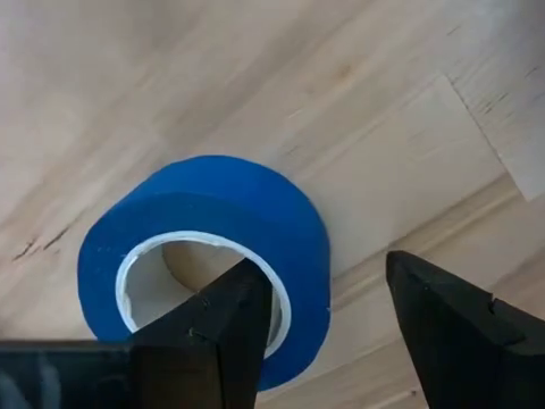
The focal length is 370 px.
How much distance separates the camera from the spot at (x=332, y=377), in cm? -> 12.1 cm, roughly.
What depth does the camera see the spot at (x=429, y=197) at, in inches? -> It's about 3.5 in away.
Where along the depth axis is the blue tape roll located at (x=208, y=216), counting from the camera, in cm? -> About 8.2 cm from the camera.
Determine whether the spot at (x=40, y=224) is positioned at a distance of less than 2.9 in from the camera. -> no
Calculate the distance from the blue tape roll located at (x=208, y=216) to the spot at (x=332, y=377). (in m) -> Looks like 0.076 m.
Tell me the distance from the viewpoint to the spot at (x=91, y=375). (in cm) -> It's 3.6 cm away.
